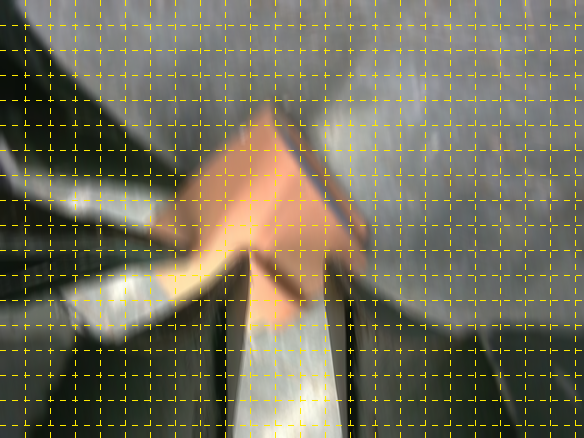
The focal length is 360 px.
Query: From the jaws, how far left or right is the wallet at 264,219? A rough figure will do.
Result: 1 centimetre left
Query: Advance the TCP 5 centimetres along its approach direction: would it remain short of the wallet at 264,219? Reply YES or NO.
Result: NO
